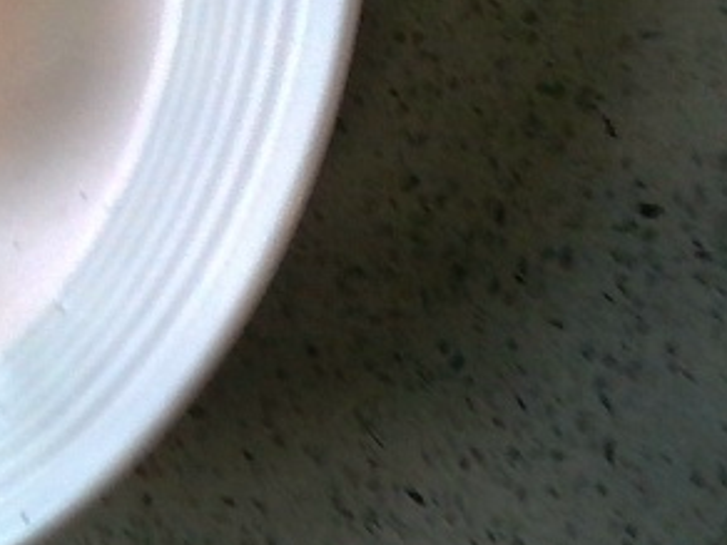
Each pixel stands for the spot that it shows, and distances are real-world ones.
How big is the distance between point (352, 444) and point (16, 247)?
71 millimetres

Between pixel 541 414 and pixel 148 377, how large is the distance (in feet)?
0.20

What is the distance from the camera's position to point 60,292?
0.485 feet

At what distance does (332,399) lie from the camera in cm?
16.7

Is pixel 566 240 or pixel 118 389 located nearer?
pixel 118 389

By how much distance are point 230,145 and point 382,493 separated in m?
0.06

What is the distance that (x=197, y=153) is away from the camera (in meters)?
0.14

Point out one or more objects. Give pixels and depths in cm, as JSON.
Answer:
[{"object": "plate", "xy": [262, 75], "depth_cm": 13.8}]

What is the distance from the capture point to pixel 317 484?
167mm

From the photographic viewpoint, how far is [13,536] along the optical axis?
139 millimetres

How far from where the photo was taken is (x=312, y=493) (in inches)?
6.57

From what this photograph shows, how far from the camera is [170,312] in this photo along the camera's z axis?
139 mm

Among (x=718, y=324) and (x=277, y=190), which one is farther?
(x=718, y=324)

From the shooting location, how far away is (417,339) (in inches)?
6.49

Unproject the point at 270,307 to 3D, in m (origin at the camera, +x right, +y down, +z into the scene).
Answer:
(-0.016, 0.006, 0.171)

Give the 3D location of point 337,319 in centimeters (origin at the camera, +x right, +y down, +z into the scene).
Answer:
(-0.5, 0.8, 16.8)
